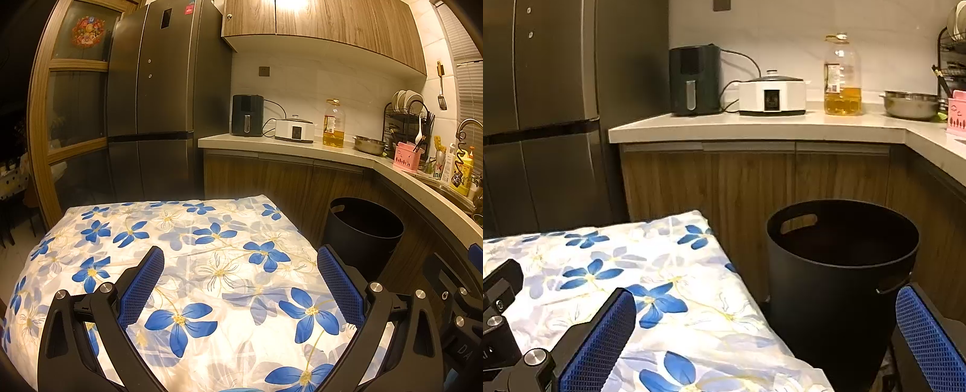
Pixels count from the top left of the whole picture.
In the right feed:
(1) The counter at (770, 127) is how far from the black bin at (841, 272) in centimetres?
Solution: 67.6 cm.
(2) Could you check which is nearer to the camera, the black bin at (841, 272) or the counter at (770, 127)?
Solution: The black bin.
(3) I need to know: is the spot at pixel (827, 7) nearer the camera than the spot at pixel (587, 73) is? Return a boolean.
Solution: False
(4) What's the distance from my viewpoint to the spot at pixel (894, 54) in centimetres?
Solution: 124.0 cm.
(5) Distance to the spot at pixel (807, 232) exceeds distance to the spot at pixel (817, 391) by how much in centimetres?
Solution: 28.5 cm.
